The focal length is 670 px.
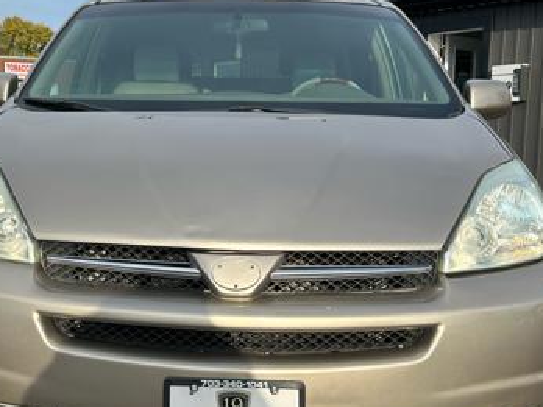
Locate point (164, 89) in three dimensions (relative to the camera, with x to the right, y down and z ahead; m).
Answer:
(-0.42, -0.45, 2.63)

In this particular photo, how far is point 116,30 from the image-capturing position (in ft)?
9.27

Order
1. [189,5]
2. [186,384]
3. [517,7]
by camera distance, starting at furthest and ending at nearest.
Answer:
[517,7], [189,5], [186,384]

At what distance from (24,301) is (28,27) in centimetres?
7611

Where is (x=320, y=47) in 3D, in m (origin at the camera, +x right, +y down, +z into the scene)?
(0.20, -0.66, 2.85)

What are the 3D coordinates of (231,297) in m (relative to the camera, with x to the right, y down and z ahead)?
(-0.10, 0.23, 1.63)

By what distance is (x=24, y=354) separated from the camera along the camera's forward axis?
1592 millimetres

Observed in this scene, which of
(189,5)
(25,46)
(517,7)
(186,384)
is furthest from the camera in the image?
(25,46)

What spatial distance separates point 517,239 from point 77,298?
1.18 metres

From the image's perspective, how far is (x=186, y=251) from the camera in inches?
65.3

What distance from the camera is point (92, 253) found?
1672 mm

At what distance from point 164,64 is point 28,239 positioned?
49.5 inches

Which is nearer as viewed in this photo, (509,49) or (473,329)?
(473,329)

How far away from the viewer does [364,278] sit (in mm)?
1720

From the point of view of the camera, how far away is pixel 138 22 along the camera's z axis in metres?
2.88

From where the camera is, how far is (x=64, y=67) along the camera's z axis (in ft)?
8.76

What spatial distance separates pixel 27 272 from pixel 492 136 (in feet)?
4.95

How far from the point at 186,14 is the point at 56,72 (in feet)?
2.10

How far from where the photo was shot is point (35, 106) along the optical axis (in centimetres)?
232

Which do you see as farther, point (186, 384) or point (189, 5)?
point (189, 5)

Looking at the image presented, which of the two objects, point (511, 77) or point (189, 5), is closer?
point (189, 5)

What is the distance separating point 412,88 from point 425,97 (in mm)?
103

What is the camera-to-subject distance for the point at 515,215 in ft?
6.40
